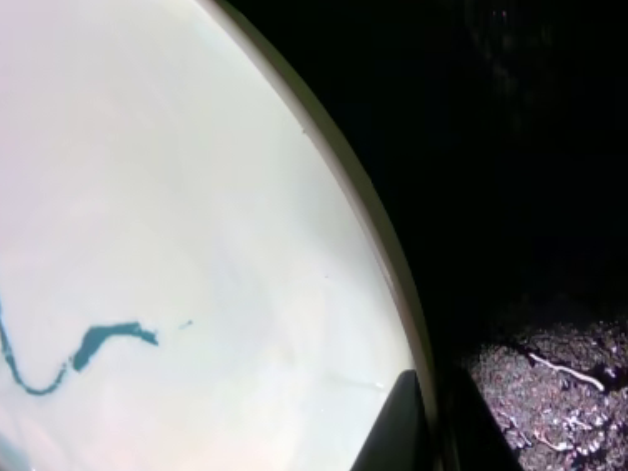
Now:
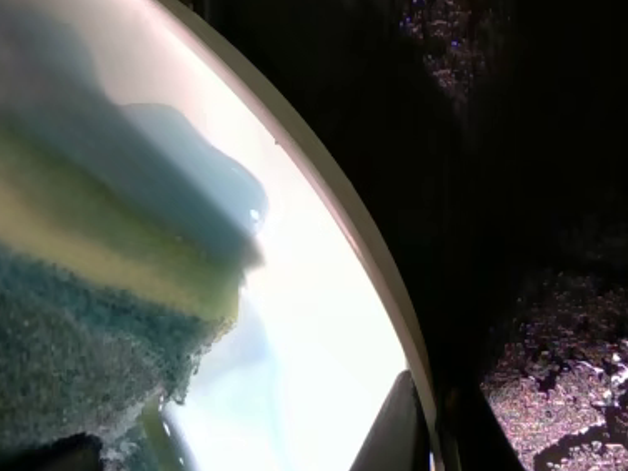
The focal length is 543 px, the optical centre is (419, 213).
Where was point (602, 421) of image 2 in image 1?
out of view
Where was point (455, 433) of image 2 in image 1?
on the gripper
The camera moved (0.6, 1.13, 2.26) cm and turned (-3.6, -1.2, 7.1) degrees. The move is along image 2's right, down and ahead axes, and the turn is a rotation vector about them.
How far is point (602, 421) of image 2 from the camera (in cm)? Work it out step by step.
In image 1: out of view, so can't triangulate
Depth ≈ 9.6 cm
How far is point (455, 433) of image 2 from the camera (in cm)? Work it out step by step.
In image 1: it moves with the camera, so can't triangulate
Depth ≈ 7.1 cm
